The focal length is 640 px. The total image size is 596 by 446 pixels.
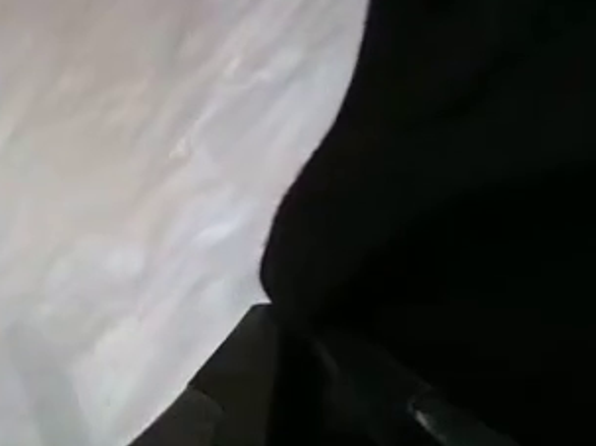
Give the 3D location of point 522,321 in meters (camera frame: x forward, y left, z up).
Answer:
(0.145, -0.048, -0.022)

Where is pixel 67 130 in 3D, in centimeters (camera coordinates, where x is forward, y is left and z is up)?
(18.5, 6.9, 2.8)

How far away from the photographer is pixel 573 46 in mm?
148

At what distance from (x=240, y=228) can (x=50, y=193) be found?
0.201 feet

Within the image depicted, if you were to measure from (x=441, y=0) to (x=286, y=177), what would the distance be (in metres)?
0.056

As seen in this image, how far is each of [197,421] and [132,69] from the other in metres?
0.139

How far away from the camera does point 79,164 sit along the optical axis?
0.183 meters

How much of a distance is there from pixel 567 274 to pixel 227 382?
96 mm

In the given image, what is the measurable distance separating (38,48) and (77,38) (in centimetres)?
1.4

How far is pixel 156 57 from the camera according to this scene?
0.181m

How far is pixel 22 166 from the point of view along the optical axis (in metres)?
0.187

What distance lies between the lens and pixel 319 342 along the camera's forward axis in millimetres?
90

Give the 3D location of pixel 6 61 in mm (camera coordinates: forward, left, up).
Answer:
(192, 92, 51)

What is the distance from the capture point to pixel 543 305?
0.145 meters

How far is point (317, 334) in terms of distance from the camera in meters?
0.092

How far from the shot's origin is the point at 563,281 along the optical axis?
145 millimetres

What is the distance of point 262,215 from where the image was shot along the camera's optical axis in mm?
168
